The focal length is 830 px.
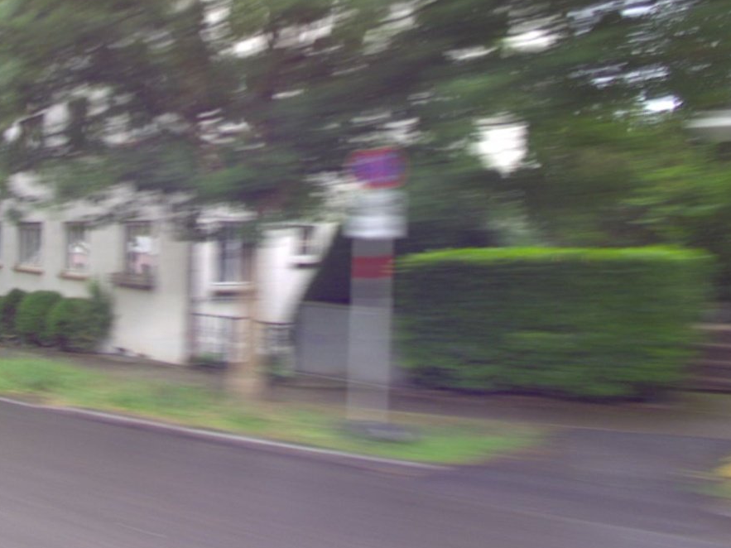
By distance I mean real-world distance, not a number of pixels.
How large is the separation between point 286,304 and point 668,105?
8700 millimetres

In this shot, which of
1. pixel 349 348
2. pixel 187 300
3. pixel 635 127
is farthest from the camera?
pixel 187 300

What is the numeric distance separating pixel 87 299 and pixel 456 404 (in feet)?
34.9

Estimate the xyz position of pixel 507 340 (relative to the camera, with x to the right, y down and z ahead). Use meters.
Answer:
(1.75, 0.83, 11.18)

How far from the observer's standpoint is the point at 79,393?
1102 centimetres

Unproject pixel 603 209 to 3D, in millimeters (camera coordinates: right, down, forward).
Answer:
(2575, -707, 9939)

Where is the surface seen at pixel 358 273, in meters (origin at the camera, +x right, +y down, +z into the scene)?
(-0.15, -0.01, 13.30)

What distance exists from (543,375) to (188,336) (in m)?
6.81

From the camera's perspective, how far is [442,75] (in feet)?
26.0

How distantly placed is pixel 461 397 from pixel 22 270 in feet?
50.8

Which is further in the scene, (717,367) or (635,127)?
(717,367)

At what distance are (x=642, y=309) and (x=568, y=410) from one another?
4.70 ft

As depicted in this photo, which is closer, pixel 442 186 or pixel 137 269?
pixel 442 186

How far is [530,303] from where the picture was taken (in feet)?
36.0

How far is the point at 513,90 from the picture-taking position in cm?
777

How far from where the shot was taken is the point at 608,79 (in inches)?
321

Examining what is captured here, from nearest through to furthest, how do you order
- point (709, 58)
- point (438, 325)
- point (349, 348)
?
point (709, 58)
point (438, 325)
point (349, 348)

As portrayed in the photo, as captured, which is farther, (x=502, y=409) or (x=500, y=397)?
(x=500, y=397)

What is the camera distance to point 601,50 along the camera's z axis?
717 centimetres

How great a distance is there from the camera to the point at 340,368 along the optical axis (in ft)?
42.6

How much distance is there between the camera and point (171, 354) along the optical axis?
15.5 metres

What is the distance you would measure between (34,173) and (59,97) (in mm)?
1194

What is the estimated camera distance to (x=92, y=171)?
34.7 ft
